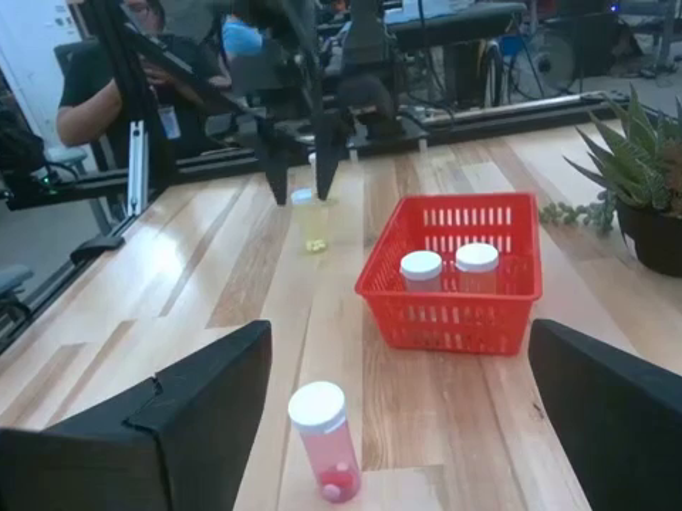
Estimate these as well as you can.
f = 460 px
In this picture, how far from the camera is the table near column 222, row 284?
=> ~45.3cm
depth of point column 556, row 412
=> ~9.2cm
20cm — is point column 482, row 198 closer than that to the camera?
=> Nope
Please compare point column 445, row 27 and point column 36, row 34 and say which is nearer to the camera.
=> Point column 445, row 27
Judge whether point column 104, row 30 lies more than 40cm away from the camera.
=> Yep
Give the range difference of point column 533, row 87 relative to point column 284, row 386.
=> ~307.3cm
